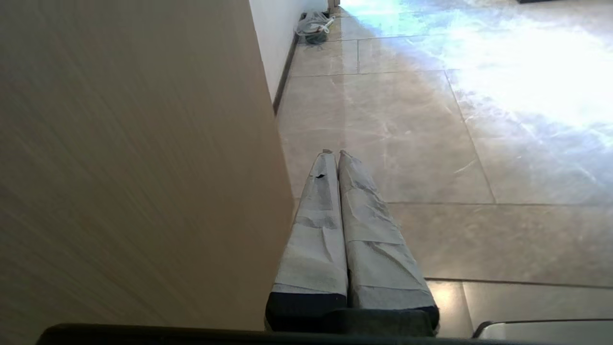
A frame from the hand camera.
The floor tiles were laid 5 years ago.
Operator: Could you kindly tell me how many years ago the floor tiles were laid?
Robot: 5 years ago.
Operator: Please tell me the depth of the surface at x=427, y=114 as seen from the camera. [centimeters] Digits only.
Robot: 127
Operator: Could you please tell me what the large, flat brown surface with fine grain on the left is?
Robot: It looks like a wooden panel, possibly a door or the side of a cabinet.
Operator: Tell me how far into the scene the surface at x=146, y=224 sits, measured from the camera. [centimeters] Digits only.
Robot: 23
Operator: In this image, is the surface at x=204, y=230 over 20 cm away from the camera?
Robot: Yes.
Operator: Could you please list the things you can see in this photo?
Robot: I can see a brown wooden panel, a tiled floor, a white wall with a dark skirting, a pale bundle on the floor by the wall, and two gripper fingers wrapped in light tape.
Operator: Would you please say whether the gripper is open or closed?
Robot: It looks closed.
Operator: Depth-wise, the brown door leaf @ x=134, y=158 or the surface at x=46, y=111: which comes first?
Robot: surface at x=46, y=111
